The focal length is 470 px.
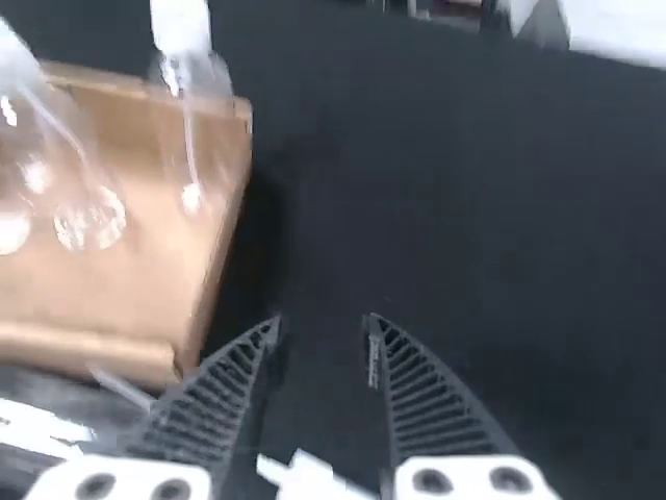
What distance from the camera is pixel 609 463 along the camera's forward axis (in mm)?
237

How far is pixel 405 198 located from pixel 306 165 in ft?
0.217

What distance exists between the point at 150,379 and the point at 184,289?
5.6 cm

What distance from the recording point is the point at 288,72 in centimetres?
33.6

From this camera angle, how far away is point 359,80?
0.342 metres

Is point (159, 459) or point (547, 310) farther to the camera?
point (547, 310)

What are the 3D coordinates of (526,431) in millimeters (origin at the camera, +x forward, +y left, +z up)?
(238, -93, -91)

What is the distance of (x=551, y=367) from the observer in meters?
0.256

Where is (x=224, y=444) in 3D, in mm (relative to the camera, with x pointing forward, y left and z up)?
(86, 21, -35)

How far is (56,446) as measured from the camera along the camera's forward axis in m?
0.203

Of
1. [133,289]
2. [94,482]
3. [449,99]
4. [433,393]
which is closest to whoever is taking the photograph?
[94,482]

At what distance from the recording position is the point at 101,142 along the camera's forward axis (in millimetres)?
281

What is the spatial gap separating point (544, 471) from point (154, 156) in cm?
27.4

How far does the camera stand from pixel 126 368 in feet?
0.636

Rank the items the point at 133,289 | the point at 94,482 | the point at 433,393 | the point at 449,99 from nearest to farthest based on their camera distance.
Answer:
1. the point at 94,482
2. the point at 433,393
3. the point at 133,289
4. the point at 449,99

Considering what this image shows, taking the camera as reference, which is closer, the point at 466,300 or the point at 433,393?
the point at 433,393

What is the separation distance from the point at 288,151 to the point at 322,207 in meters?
0.047

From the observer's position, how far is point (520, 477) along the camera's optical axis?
0.246ft

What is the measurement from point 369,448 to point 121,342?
0.397ft

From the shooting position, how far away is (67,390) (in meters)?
0.214

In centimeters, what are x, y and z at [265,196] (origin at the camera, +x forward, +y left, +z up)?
(28.3, 4.6, 3.3)

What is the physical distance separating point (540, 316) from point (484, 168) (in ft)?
0.349

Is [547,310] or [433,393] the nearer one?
[433,393]
